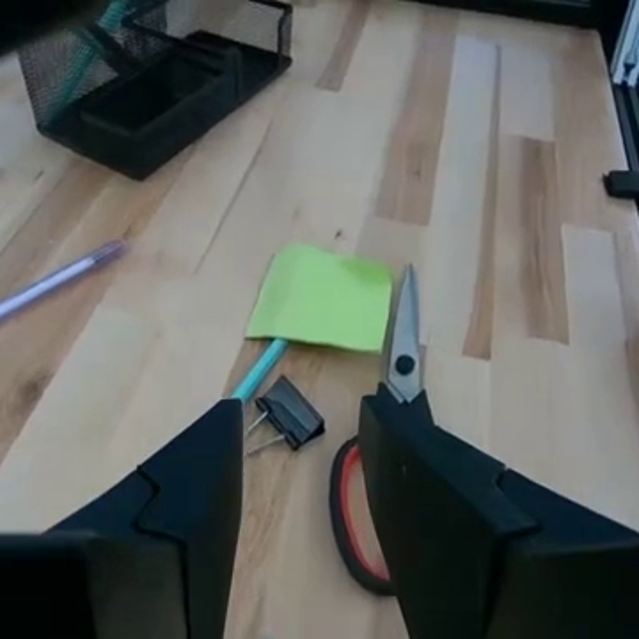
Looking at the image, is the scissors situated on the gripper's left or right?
right

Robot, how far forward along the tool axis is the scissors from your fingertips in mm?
approximately 187 mm

